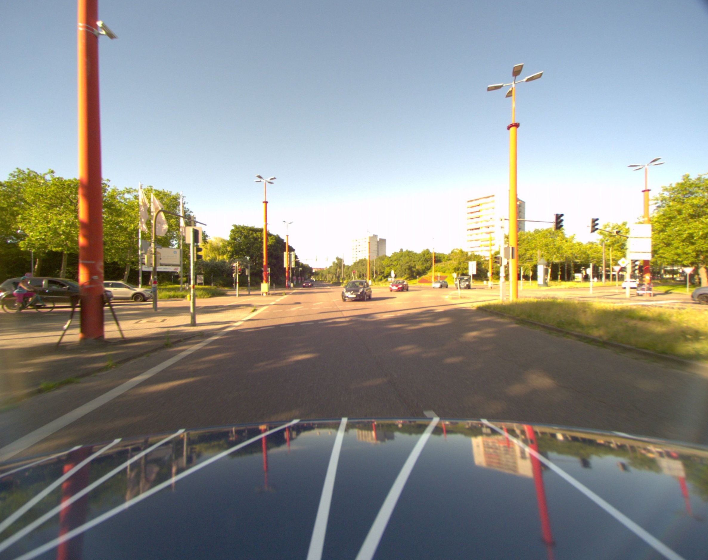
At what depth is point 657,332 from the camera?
20.6ft

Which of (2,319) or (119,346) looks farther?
(2,319)

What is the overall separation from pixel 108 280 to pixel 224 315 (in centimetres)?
4803

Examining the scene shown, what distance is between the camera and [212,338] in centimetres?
810

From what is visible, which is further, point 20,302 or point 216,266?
point 216,266

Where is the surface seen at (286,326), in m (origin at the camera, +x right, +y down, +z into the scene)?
(-2.51, 1.70, 9.91)

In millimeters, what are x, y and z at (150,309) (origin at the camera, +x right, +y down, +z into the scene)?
(-11579, 1698, 14995)

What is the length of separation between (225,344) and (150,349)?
1.69 metres

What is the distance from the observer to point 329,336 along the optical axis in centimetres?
806

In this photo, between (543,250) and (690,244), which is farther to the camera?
(543,250)

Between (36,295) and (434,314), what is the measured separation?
1856cm

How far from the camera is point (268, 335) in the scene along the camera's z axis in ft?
27.1

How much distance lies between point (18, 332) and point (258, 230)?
185 feet

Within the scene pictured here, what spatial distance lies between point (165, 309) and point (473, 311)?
16445 mm

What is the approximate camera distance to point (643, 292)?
26.7m

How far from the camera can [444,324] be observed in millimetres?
9346

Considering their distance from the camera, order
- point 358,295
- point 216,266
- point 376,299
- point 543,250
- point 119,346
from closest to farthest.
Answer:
point 119,346 → point 358,295 → point 376,299 → point 216,266 → point 543,250

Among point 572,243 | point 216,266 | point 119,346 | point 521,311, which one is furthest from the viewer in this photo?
point 572,243

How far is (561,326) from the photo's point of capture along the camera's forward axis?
24.7ft

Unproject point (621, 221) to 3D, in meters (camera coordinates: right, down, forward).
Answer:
(59.49, -13.03, 62.72)

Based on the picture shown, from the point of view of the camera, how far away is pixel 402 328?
875cm

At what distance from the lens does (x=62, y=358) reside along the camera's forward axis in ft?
19.0

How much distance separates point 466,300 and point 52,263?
62.8m
